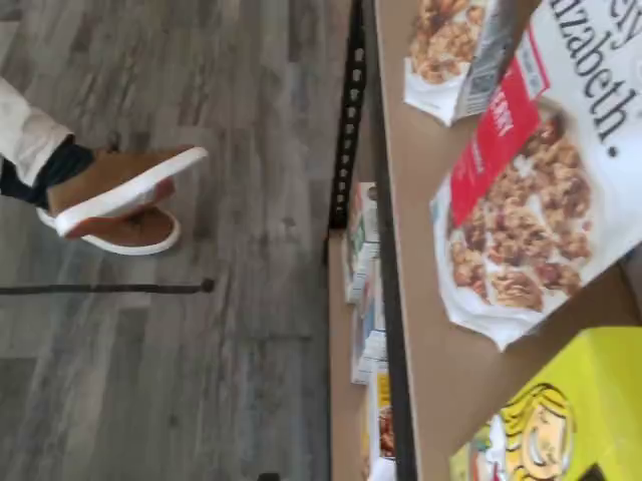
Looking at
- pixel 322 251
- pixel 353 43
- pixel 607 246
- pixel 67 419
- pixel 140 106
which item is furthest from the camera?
pixel 140 106

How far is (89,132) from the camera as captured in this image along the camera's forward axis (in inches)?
57.02

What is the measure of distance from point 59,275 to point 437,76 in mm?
999

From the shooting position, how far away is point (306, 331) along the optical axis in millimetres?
1168

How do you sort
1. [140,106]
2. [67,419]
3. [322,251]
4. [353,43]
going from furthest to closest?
1. [140,106]
2. [322,251]
3. [67,419]
4. [353,43]

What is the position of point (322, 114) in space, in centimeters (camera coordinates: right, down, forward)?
(-1.8, -34.7, 153.2)

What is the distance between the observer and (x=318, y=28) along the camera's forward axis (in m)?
1.744

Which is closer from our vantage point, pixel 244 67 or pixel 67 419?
pixel 67 419

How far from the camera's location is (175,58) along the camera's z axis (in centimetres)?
162.7

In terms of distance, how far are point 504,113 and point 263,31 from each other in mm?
1528

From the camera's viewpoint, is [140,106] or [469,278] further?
[140,106]

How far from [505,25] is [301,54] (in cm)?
133.3

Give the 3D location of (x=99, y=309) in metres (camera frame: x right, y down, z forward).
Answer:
(-0.443, 0.111, 1.171)

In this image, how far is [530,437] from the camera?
0.232 meters

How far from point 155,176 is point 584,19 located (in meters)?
0.931

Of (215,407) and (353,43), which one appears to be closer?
(353,43)

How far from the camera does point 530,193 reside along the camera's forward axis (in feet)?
0.956

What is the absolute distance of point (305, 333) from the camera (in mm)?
1165

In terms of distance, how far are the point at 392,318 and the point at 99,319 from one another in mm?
894

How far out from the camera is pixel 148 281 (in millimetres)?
1212

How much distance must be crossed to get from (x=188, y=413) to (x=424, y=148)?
30.37 inches

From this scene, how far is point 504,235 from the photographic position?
31.1 centimetres

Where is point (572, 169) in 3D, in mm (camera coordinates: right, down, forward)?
(107, -36, 267)
